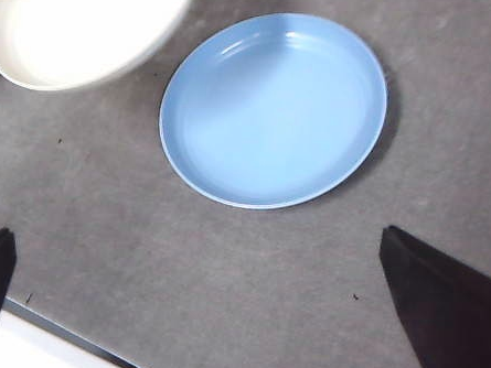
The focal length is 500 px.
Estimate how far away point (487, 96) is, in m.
0.405
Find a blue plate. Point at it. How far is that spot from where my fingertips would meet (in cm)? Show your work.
Where the fingertips would meet: at (201, 243), depth ≈ 12.3 cm
Blue plate: at (273, 111), depth ≈ 45.2 cm
Ahead = object depth - fingertip depth = 45.2 - 12.3 = 32.9 cm
Right of the fingertips ≈ 6.8 cm
Down from the fingertips ≈ -4.1 cm
Distance = √(ahead² + right² + down²) = √(32.9² + 6.8² + (-4.1)²) = 33.8 cm
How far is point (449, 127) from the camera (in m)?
0.402
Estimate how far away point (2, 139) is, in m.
0.540
